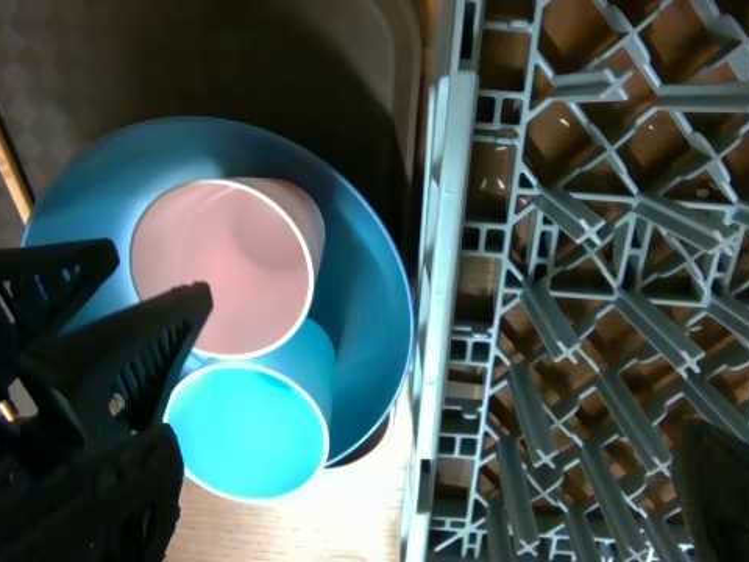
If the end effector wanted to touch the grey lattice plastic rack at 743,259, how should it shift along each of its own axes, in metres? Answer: right 0.181 metres, down 0.035 metres, forward 0.187 metres
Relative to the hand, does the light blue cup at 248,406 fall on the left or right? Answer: left
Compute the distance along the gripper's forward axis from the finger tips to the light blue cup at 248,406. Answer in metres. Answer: about 0.134 metres
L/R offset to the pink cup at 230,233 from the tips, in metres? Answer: left 0.098 metres
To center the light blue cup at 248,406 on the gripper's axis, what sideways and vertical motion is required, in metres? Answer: left 0.085 metres, down 0.095 metres
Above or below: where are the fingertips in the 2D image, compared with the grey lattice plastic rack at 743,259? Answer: below
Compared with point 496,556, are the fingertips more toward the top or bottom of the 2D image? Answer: top
